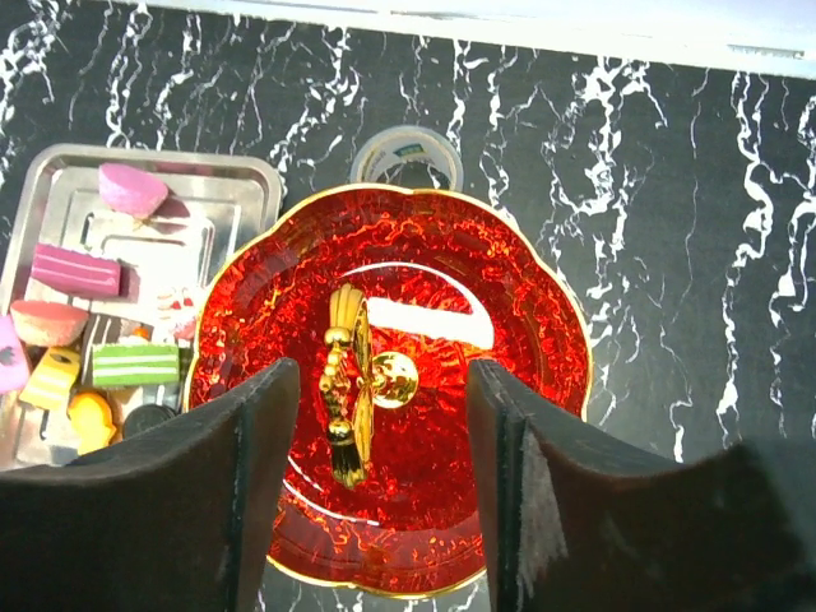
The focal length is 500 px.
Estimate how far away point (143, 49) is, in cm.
51.0
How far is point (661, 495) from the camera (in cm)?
4.9
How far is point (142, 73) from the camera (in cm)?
50.5
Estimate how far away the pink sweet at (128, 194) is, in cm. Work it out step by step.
Actual span ≈ 4.0 cm
Edges: (123, 212), (137, 170)
Span in pixels = sqrt((137 - 123)^2 + (212 - 170)^2) = 44 px
Depth = focal length * actual span / span in pixels = 500 * 4.0 / 44 = 45.5 cm
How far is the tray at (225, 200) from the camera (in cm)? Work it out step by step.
Actual span ≈ 16.4 cm
Edges: (135, 319), (147, 150)
Span in pixels = sqrt((147 - 135)^2 + (319 - 150)^2) = 169 px
Depth = focal length * actual span / span in pixels = 500 * 16.4 / 169 = 48.5 cm
